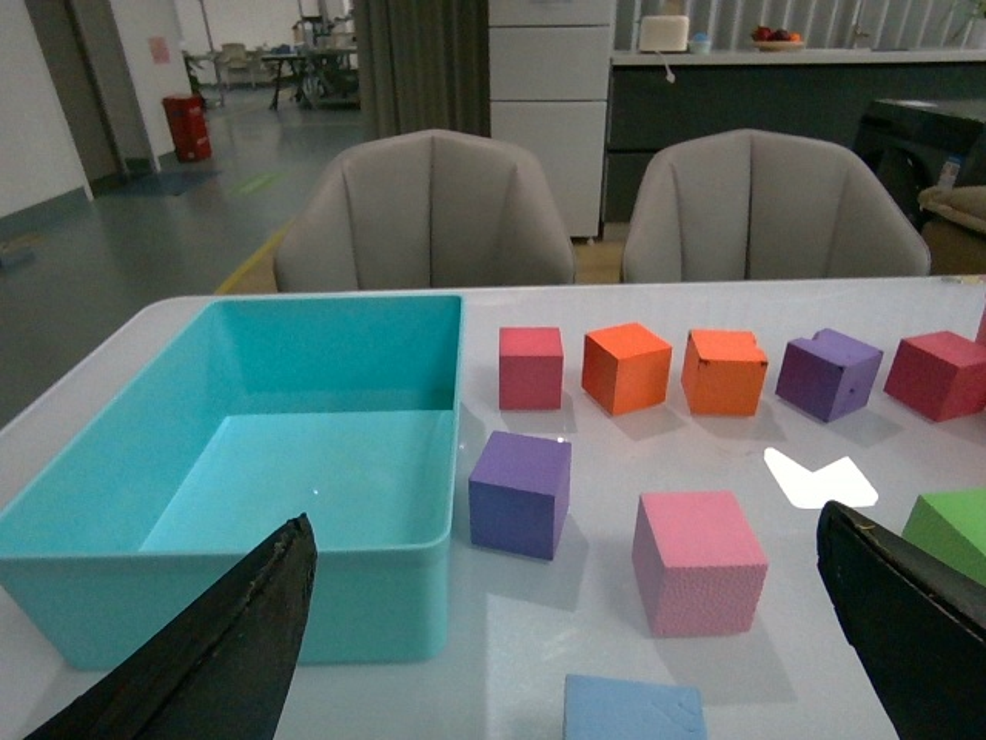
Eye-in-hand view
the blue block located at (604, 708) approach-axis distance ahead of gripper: 8.2 centimeters
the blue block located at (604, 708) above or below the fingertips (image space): below
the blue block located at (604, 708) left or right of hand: right
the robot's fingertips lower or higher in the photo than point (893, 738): higher
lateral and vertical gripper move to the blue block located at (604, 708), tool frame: right 4.0 centimeters; down 18.8 centimeters
